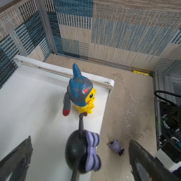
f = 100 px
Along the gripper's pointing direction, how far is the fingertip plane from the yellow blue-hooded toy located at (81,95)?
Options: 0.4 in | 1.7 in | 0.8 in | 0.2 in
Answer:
1.7 in
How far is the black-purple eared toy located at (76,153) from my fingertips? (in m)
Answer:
0.006 m
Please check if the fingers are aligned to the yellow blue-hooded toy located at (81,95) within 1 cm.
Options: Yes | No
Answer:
No
